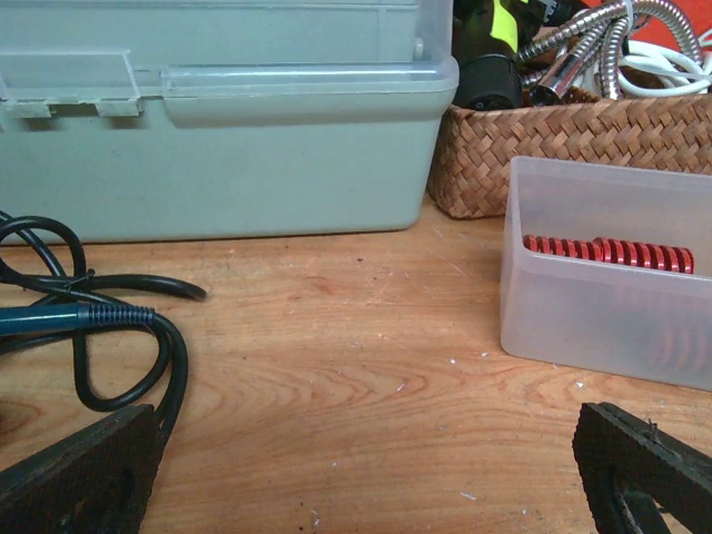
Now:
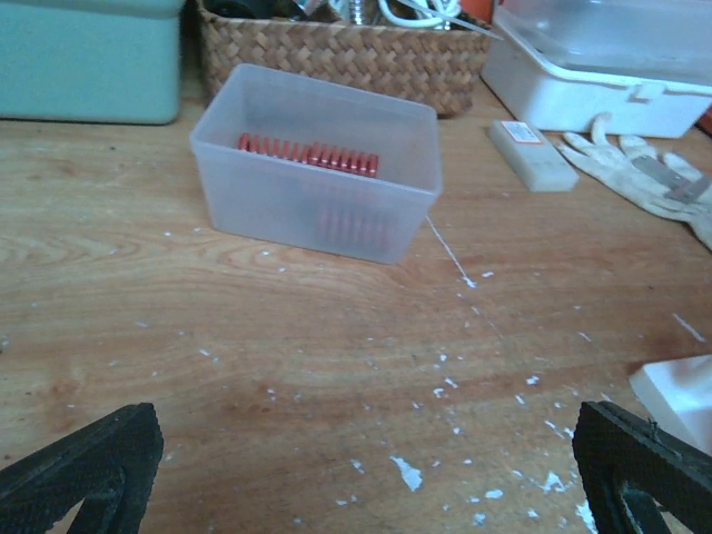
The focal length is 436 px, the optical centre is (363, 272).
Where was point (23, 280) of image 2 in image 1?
[315, 429]
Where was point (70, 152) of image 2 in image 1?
[321, 267]
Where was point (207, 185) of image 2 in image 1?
[521, 303]
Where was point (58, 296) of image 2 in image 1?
[358, 452]
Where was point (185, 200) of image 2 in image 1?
[456, 317]
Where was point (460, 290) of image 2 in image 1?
out of view
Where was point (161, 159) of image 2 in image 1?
[413, 268]
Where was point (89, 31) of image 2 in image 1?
[357, 142]
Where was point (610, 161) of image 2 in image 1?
out of view
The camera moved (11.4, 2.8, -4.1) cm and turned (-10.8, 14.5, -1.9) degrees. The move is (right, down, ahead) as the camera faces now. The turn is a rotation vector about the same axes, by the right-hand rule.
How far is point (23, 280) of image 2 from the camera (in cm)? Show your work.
Same point in image 1: (315, 429)
Lens distortion: small
Without the rotation = (315, 429) rotated by (10.8, -14.5, 1.9) degrees = (199, 344)
Disparity in x = 199 - 23 = 176 px
Pixels from centre = 199 - 363 = -164 px
Depth = (focal length * move right - pixels from centre * move ahead) / disparity = (436 * 11.4 - (-164) * (-4.1)) / 176 = (4970.4 - 672.4) / 176 = 4298 / 176 = 24.4 cm
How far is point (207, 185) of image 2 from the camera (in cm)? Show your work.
Same point in image 1: (521, 303)
Lens distortion: small
Without the rotation = (521, 303) rotated by (10.8, -14.5, 1.9) degrees = (405, 224)
Disparity in x = 405 - 207 = 198 px
Pixels from centre = 405 - 363 = 42 px
Depth = (focal length * move right - pixels from centre * move ahead) / disparity = (436 * 11.4 - 42 * (-4.1)) / 198 = (4970.4 - (-172.2)) / 198 = 5142.6 / 198 = 26.0 cm
